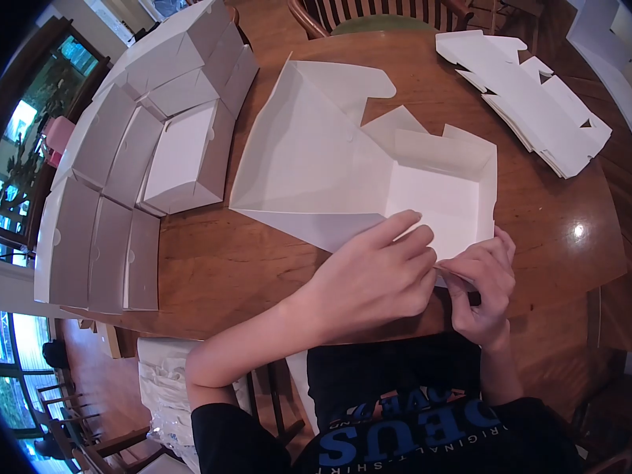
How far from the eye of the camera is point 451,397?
0.830 feet

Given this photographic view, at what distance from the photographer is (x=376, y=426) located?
0.229 metres

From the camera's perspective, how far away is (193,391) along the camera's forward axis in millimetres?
233

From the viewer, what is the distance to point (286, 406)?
89.4 cm

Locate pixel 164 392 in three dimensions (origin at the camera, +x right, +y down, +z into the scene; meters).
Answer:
(-0.446, 0.434, 0.493)

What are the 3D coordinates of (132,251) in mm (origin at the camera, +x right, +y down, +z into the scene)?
(-290, 20, 304)

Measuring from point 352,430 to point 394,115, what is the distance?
375mm

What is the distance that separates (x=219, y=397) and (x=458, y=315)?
0.281 m

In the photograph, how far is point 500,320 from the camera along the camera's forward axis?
0.167 metres

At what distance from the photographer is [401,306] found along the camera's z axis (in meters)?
0.158

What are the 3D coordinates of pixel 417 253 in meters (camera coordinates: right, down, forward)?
(0.071, 0.012, 0.162)

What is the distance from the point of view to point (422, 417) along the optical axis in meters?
0.221

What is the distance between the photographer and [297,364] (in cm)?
52.2

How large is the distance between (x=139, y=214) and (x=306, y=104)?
32.3 centimetres

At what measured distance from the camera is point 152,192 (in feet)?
1.018

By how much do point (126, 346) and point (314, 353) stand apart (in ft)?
4.592
